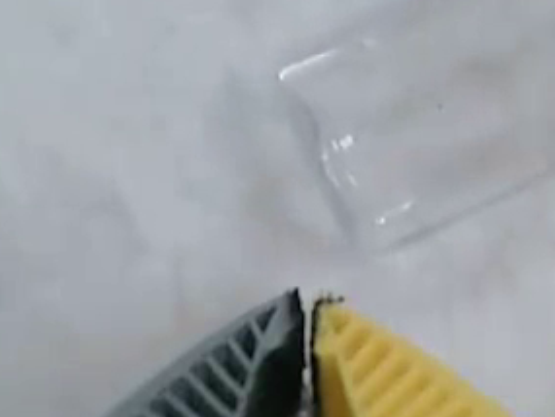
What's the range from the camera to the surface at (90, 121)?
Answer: Approx. 21 centimeters
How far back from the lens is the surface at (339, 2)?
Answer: Approx. 19 centimeters
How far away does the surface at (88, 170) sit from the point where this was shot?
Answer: Approx. 20 centimeters
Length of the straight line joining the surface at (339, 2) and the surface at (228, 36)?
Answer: Approx. 3 centimeters
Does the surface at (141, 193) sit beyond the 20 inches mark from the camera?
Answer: No
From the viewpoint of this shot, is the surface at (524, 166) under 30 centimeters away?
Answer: Yes
